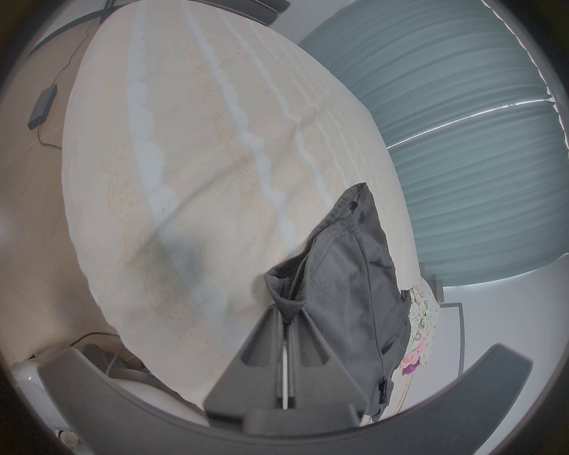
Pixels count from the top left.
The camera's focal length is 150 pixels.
distance from camera to the point at (235, 268)? Give it in inches. Answer in a sentence.
Answer: From where the picture was taken, the point at (235, 268) is about 3.5 in away.
The point at (212, 184) — depth? Give it in inches. Answer in a sentence.
Answer: The point at (212, 184) is at a depth of 3.5 in.
More than 4 in between the camera and the point at (309, 204)? Write 1 for yes and 0 for no.
Answer: 1
How big is the depth gap between the point at (283, 91) and the point at (184, 115)? Give it in inches. Answer in a sentence.
Answer: The point at (283, 91) sits deeper in the scene than the point at (184, 115), by 3.3 in.
How far is the point at (372, 168) from me, looking through this camera? Give it in inches. Answer in a sentence.
Answer: Measured from the camera, the point at (372, 168) is 14.6 in away.
Give me the depth of the point at (347, 277). Give it in inches. Answer in a sentence.
Answer: The camera depth at the point at (347, 277) is 6.1 in.
Distance from the point at (235, 268) to the point at (347, 277)? Give it in inches. Answer in a sentence.
Answer: As the crow flies, the point at (347, 277) to the point at (235, 268) is 4.7 in.
